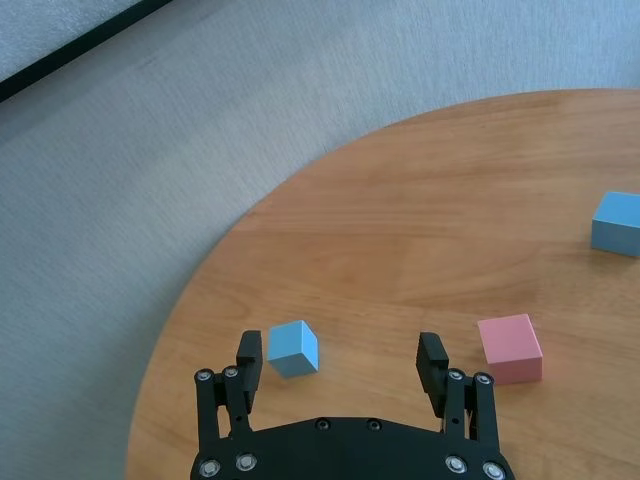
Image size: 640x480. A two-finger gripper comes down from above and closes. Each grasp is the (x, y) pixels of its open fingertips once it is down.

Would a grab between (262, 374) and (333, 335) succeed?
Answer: Yes

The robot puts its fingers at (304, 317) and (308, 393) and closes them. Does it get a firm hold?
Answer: Yes

